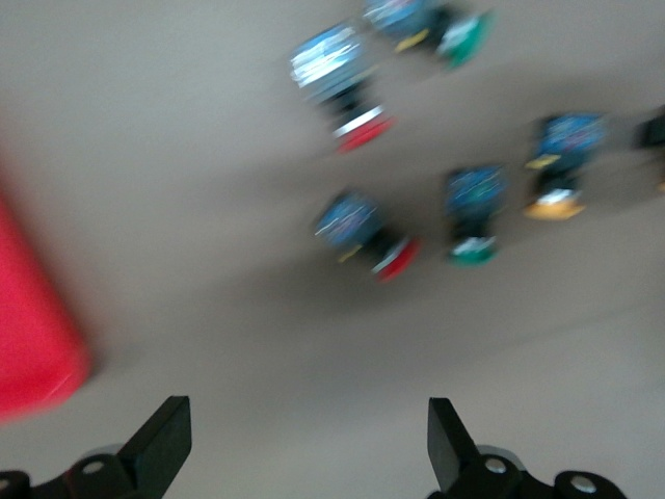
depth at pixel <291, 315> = 37.3 centimeters
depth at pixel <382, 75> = 30.9 centimeters
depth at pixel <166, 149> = 31.1 centimeters
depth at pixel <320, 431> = 42.4 centimeters
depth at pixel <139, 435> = 12.0 centimeters
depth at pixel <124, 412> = 39.3 centimeters
